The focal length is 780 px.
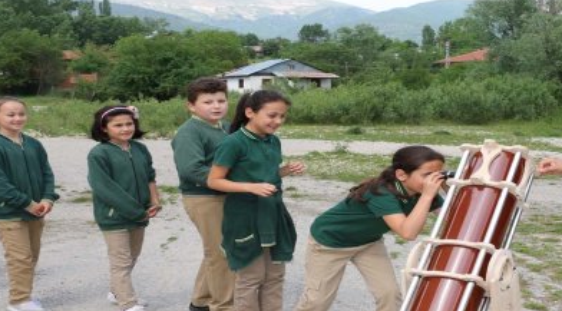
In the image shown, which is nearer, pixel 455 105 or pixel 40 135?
pixel 40 135

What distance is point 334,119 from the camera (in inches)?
1384

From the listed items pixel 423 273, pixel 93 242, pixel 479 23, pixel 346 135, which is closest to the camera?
pixel 423 273

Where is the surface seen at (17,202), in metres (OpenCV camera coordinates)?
(-1.91, 0.35, 5.70)

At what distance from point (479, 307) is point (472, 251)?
0.92 feet

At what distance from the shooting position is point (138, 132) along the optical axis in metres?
6.05

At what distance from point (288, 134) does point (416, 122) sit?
891 centimetres

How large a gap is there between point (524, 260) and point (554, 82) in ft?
117

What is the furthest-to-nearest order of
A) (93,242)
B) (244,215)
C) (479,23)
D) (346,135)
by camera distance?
1. (479,23)
2. (346,135)
3. (93,242)
4. (244,215)

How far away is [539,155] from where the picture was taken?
1891 cm

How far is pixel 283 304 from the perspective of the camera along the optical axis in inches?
239

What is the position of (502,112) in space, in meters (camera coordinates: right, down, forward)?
(10.07, -1.95, 35.19)

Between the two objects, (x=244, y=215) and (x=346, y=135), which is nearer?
(x=244, y=215)

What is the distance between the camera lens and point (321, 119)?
35.3m

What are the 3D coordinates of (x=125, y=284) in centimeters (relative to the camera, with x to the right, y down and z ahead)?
(-115, 96, 577)

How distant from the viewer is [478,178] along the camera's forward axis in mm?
4033

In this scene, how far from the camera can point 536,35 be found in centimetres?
4306

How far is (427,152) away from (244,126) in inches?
57.3

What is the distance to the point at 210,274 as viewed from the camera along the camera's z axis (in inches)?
228

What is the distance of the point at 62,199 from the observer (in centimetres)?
1228

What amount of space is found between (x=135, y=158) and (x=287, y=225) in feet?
4.39

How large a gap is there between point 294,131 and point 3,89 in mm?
58961

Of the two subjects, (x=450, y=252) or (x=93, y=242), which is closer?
(x=450, y=252)
